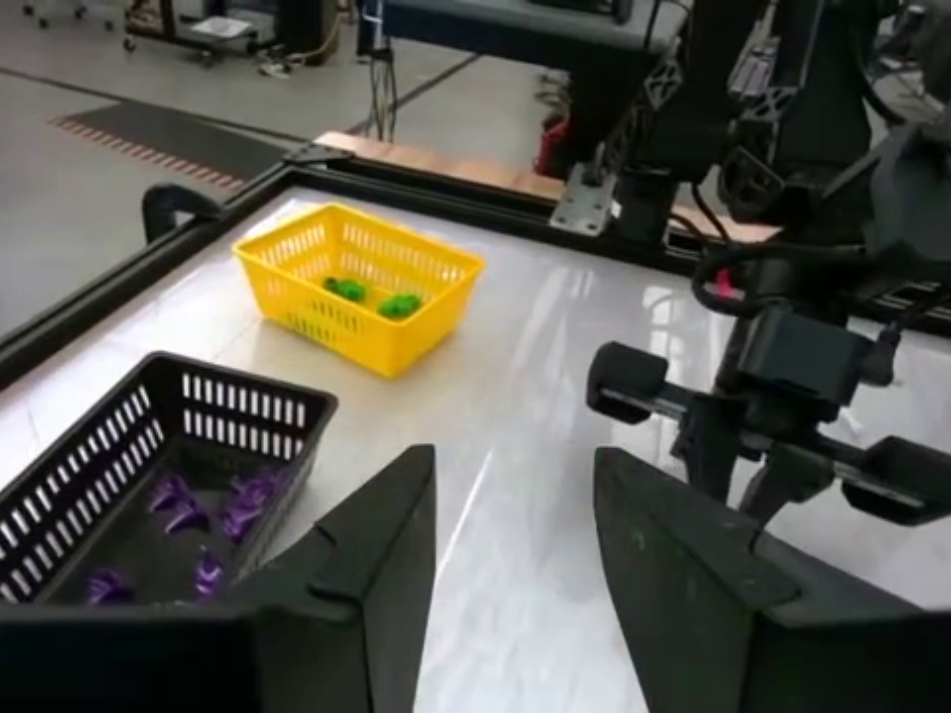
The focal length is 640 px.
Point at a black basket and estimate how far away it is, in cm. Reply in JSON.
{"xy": [212, 424], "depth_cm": 36.5}
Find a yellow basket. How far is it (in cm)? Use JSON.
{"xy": [337, 244], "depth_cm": 53.2}
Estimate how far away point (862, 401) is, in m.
0.49
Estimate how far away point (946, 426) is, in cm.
47.2
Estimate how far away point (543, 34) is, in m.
0.85
